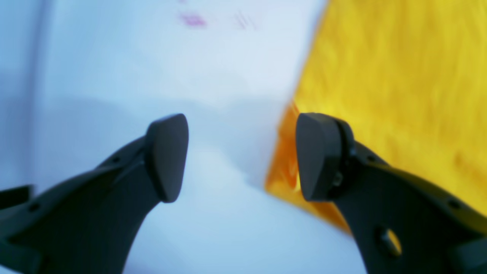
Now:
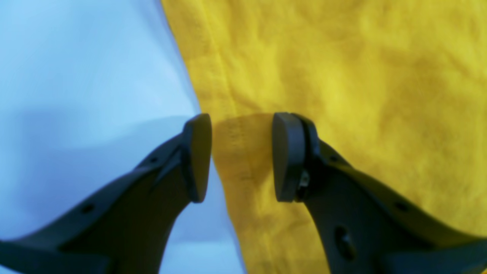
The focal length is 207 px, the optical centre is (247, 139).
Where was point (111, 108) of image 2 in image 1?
[245, 172]
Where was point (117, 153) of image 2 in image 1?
[234, 207]
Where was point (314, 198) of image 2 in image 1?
on the gripper
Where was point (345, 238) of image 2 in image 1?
on the gripper
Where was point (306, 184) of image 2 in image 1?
on the gripper
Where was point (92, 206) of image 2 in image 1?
on the gripper
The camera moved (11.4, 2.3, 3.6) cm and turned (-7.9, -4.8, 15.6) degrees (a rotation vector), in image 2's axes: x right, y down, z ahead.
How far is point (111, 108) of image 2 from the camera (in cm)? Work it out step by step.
Match in image 1: (245, 172)
Lens distortion: small
Without the rotation = (245, 172) rotated by (7.9, 4.8, -15.6) degrees = (267, 141)
Parallax in x = 267 − 111 = 156 px
Pixels from centre = 267 − 247 = 20 px
Depth = (focal length × move right − pixels from centre × move ahead) / parallax = (207 × 11.4 − 20 × 3.6) / 156 = (2359.8 − 72) / 156 = 2287.8 / 156 = 14.7 cm
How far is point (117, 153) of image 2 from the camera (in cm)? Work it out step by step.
Match in image 1: (234, 207)
Lens distortion: small
Without the rotation = (234, 207) rotated by (7.9, 4.8, -15.6) degrees = (266, 176)
Parallax in x = 266 − 117 = 149 px
Pixels from centre = 266 − 247 = 19 px
Depth = (focal length × move right − pixels from centre × move ahead) / parallax = (207 × 11.4 − 19 × 3.6) / 149 = (2359.8 − 68.4) / 149 = 2291.4 / 149 = 15.4 cm
